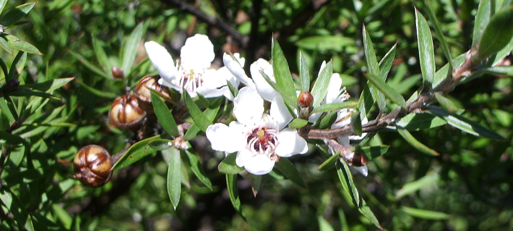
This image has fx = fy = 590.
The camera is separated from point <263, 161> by 8.7 cm.
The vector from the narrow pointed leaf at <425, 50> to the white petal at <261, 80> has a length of 2.4 cm.
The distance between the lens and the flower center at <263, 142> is 9.0 cm.
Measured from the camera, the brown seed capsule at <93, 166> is 9.7 cm away.
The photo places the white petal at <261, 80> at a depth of 8.6 cm.
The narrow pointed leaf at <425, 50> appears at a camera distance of 8.2 cm.
